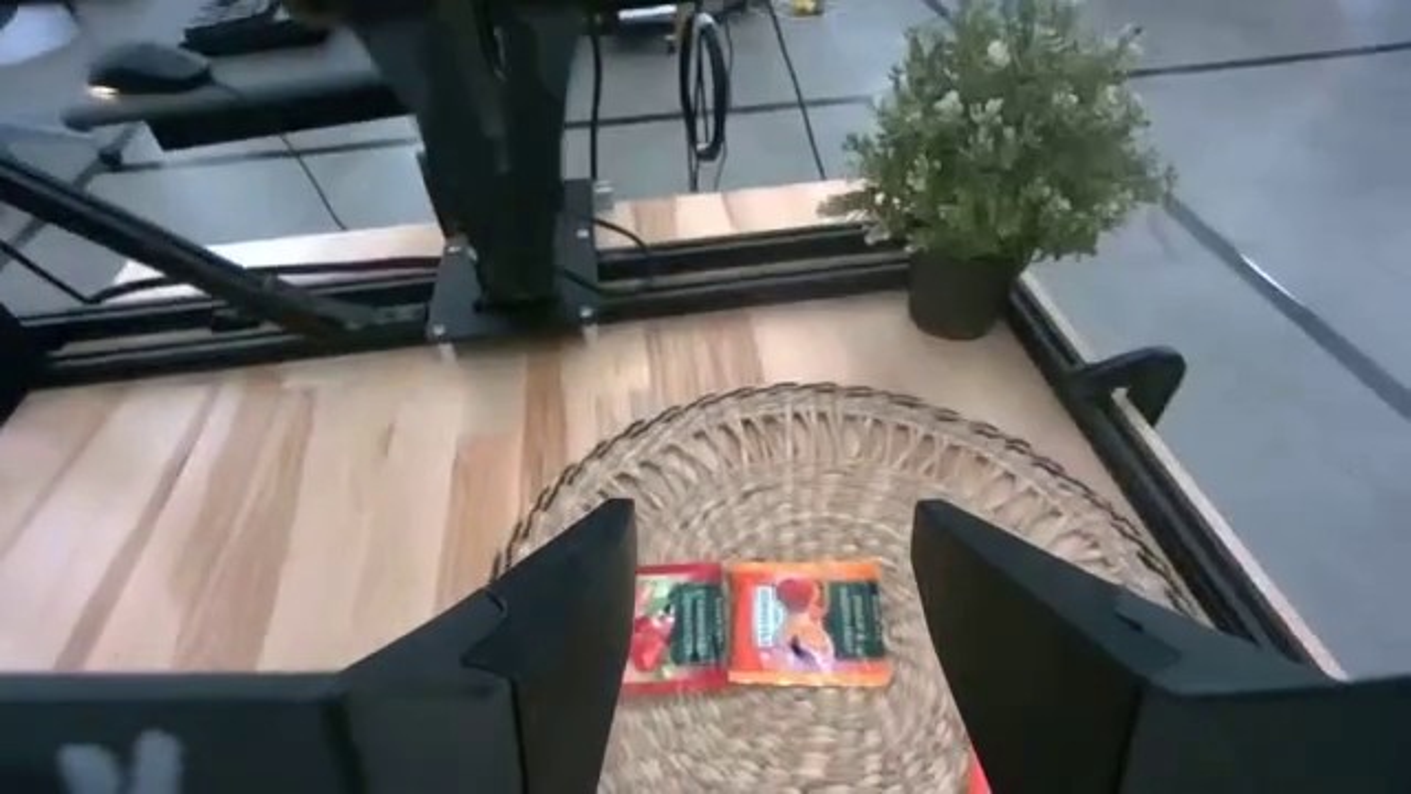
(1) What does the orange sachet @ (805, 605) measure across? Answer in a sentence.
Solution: Measured across, the orange sachet @ (805, 605) comes to 0.075 metres.
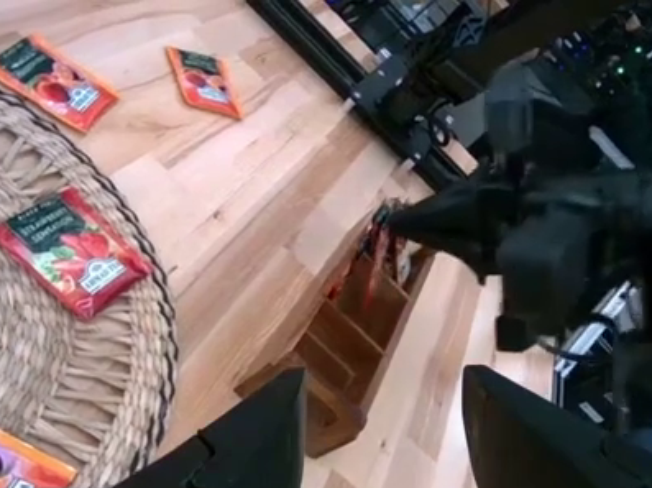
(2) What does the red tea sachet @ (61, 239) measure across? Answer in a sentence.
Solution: Measured across, the red tea sachet @ (61, 239) comes to 0.073 metres.
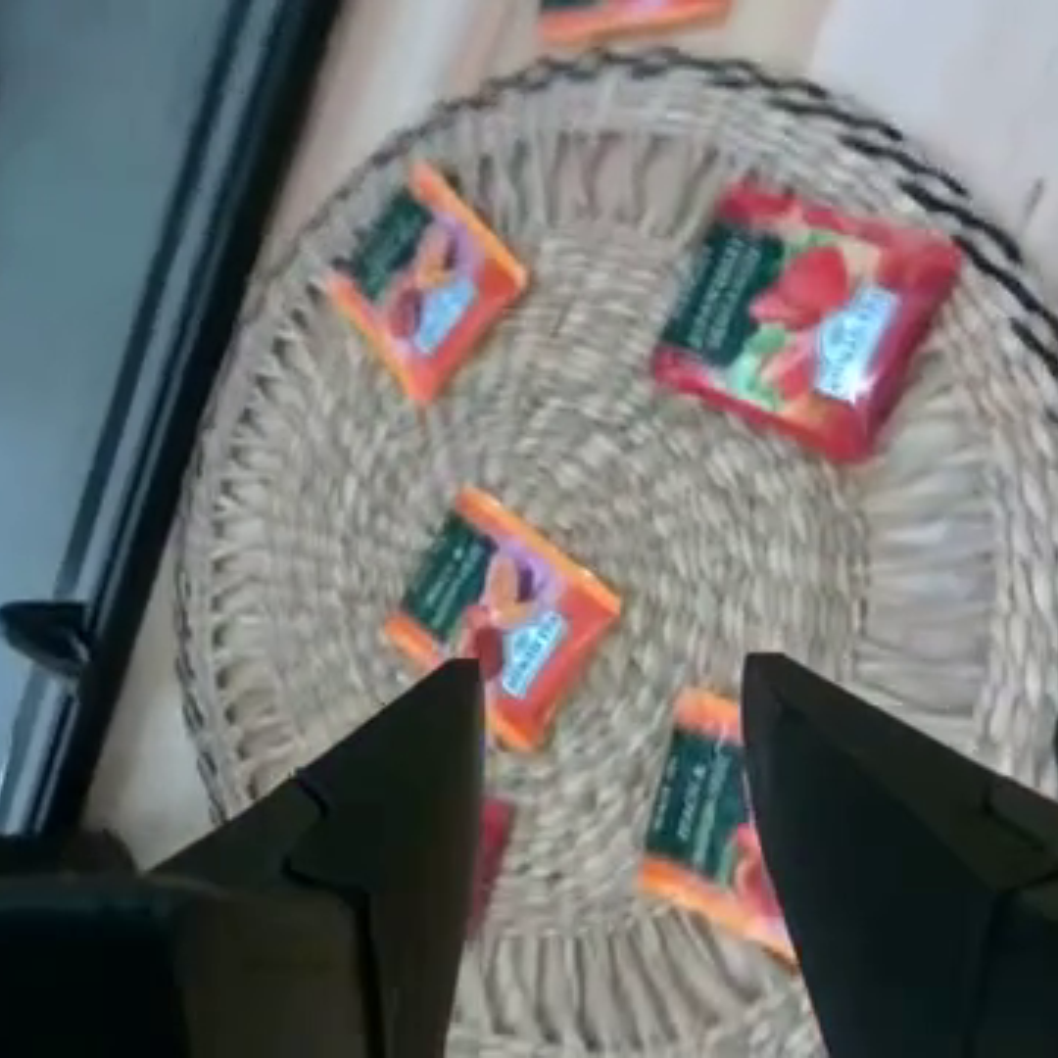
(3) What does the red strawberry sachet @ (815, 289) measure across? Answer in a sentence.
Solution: Measured across, the red strawberry sachet @ (815, 289) comes to 0.072 metres.
